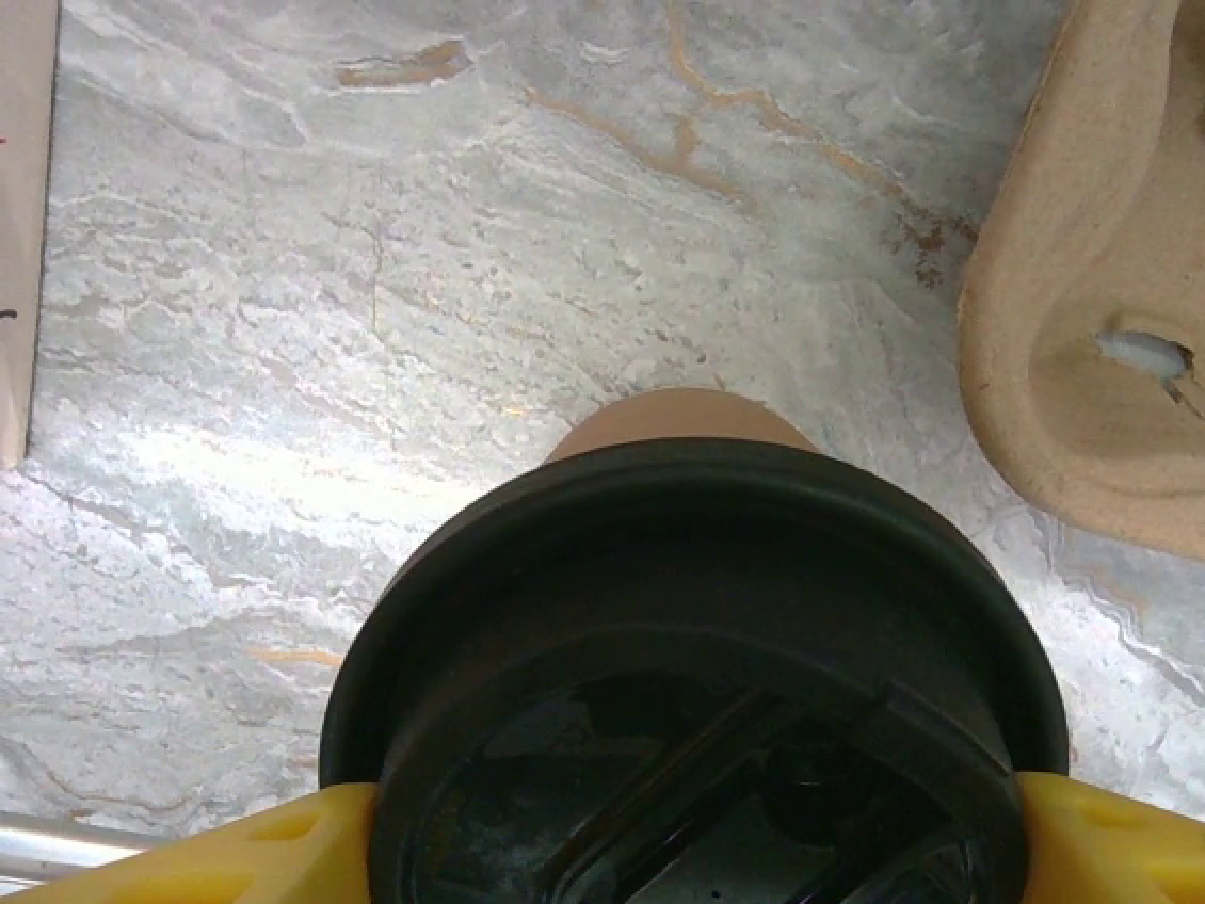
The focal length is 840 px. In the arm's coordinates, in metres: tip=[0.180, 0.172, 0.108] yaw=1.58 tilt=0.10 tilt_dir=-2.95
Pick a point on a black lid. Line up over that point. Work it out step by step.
Black lid: at (694, 713)
Going straight down, the gripper lands at: (694, 827)
Gap right in the image ≈ 0.000 m
Gap up in the image ≈ 0.022 m
Image right, in the arm's axes = (cos(yaw), sin(yaw)) = (cos(1.58), sin(1.58)) = (-0.009, 1.000)
Image up, in the arm's axes = (-sin(yaw), cos(yaw)) = (-1.000, -0.009)
Move = gap right × image right + gap up × image up = 0.000 × (-0.009, 1.000) + 0.022 × (-1.000, -0.009) = (-0.022, 0.000) m
Target = tip + move = (0.180, 0.172) + (-0.022, 0.000) = (0.158, 0.172) m
Length of the move = √((-0.022)² + 0.000²) = 0.022 m
Lined up already (within 0.02 m)? 0.022 ≥ 0.02, so no
